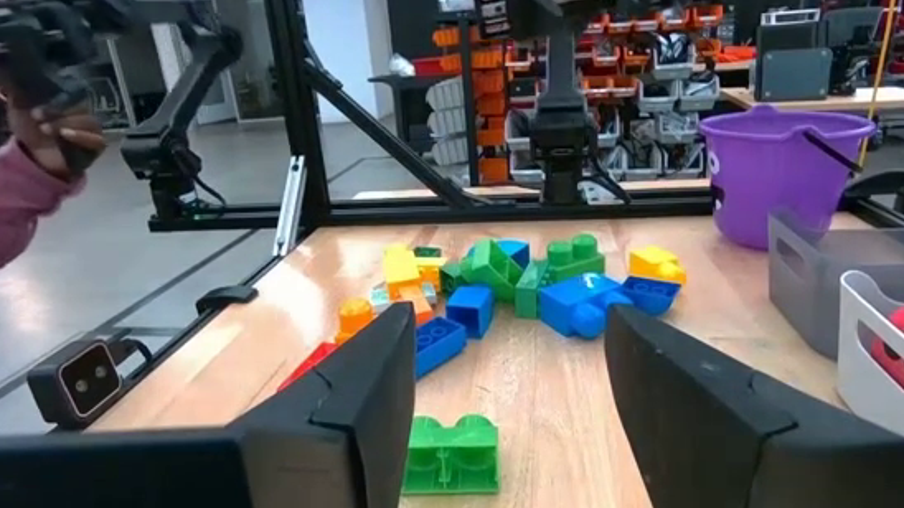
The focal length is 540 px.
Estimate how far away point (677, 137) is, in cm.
218.8
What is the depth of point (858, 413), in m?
0.328
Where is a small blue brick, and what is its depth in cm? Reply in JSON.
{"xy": [441, 332], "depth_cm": 43.2}
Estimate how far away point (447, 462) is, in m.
0.296
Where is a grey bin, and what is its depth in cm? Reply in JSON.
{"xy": [800, 256], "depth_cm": 40.8}
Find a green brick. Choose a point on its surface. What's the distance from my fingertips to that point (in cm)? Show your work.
Where the fingertips would meet: at (516, 326), depth ~ 10.9 cm
Green brick: at (452, 452), depth ~ 29.5 cm
Ahead = object depth - fingertip depth = 29.5 - 10.9 = 18.6 cm
Right of the fingertips ~ -1.7 cm
Down from the fingertips ~ 10.2 cm
Straight-line distance = sqrt(ahead**2 + right**2 + down**2) = sqrt(18.6**2 + (-1.7)**2 + 10.2**2) = 21.3 cm
